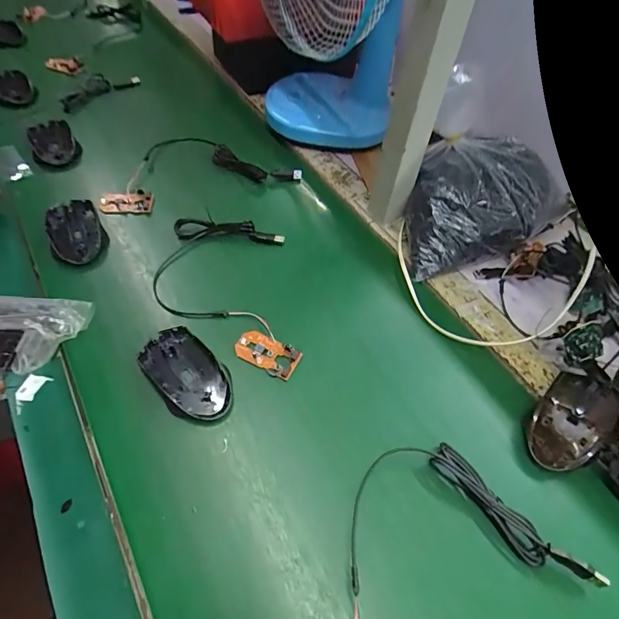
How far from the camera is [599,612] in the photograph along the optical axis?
0.436m

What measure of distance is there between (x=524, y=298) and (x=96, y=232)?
560 mm

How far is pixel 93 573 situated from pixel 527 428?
0.399 metres

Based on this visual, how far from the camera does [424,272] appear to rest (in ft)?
1.656

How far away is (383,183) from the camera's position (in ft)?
1.721

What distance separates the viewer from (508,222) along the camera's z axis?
1.633 ft

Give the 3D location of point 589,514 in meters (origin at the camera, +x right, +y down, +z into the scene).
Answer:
(0.327, 0.240, 0.469)

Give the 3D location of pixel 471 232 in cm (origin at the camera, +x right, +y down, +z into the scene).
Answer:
(19.9, -9.4, 49.2)

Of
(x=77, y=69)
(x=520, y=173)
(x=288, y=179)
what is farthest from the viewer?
(x=77, y=69)

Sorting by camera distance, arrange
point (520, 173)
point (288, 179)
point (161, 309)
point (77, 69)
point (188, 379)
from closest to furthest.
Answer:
point (188, 379)
point (161, 309)
point (520, 173)
point (288, 179)
point (77, 69)

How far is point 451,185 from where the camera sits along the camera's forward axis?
49.3 centimetres

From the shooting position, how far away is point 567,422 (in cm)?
37.1

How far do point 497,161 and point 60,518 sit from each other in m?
0.609

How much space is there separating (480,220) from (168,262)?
38.9cm

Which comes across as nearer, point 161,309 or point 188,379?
point 188,379

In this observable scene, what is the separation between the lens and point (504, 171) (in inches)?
20.17

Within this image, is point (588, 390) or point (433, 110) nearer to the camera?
point (588, 390)

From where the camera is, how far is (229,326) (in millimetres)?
468

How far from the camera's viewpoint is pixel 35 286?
50.1cm

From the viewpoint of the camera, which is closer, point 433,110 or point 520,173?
point 433,110

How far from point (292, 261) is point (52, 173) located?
0.395 meters

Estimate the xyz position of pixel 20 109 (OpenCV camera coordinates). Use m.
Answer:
(-0.481, -0.333, 0.668)

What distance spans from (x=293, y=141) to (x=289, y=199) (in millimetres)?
99
